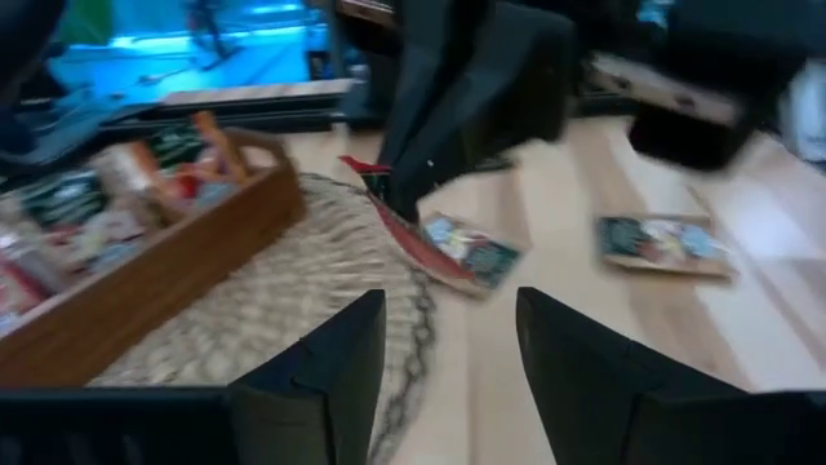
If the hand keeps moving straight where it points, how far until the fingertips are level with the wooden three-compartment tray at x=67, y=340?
approximately 9.2 centimeters
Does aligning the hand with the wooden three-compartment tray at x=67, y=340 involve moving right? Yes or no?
no
